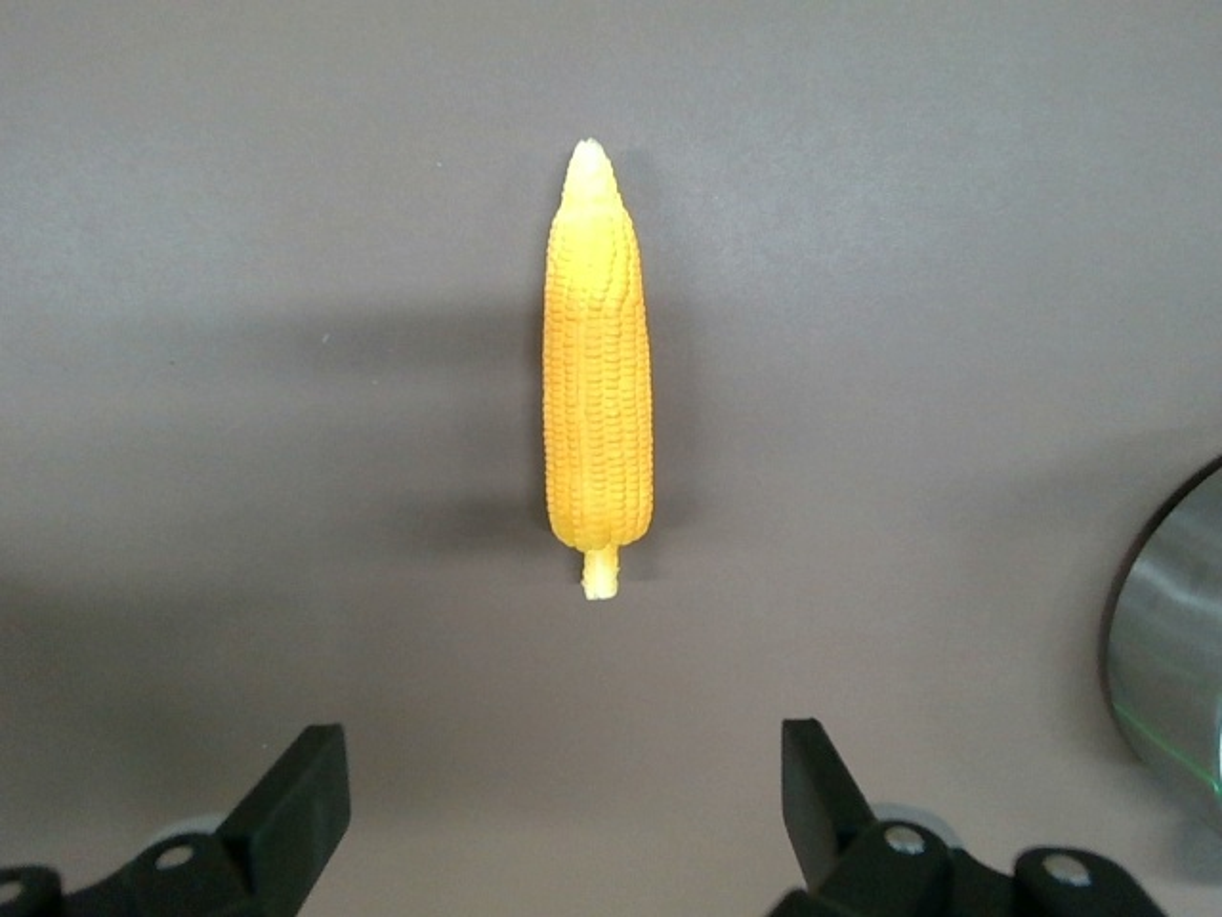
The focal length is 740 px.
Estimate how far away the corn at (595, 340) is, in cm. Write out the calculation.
Actual span ≈ 20.8 cm
Endpoints: (590, 140), (603, 596)
Span in pixels = √((603 − 590)² + (596 − 140)²) = 456 px
Distance = focal length × actual span / span in pixels = 740 × 20.8 / 456 = 33.8 cm
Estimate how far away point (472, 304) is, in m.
0.357
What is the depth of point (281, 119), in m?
0.336
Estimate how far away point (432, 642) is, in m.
0.404
